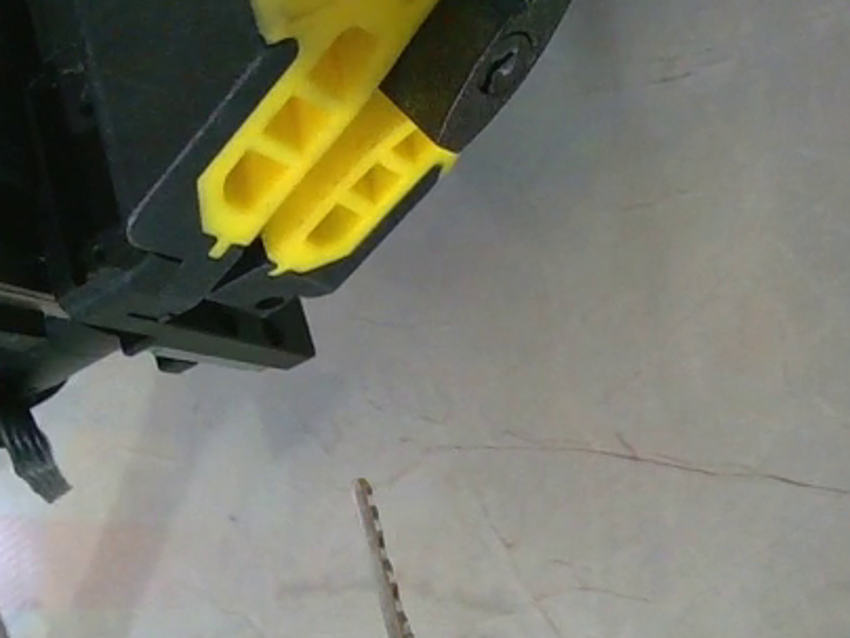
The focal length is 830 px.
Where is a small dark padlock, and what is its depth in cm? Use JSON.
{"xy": [493, 38], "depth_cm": 12.4}
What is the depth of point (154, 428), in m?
0.364
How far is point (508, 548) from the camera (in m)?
0.192
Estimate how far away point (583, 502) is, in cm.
17.7
